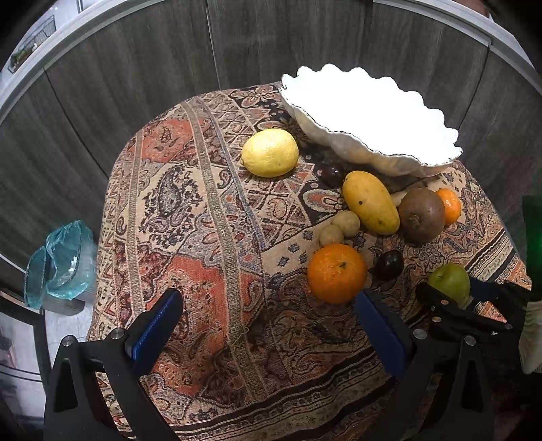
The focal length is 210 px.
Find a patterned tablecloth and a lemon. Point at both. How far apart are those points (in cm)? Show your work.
Patterned tablecloth: at (203, 221), depth ≈ 20.8 cm
Lemon: at (270, 153), depth ≈ 20.0 cm
Offset in the image plane ≈ 9.7 cm
Depth offset = 20.8 - 20.0 = 0.8 cm
Total distance = sqrt(offset in the image plane^2 + depth offset^2) = sqrt(9.7^2 + 0.8^2) = 9.7 cm
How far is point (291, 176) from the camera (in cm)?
23.5
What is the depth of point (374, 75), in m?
0.437
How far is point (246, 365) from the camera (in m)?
0.140
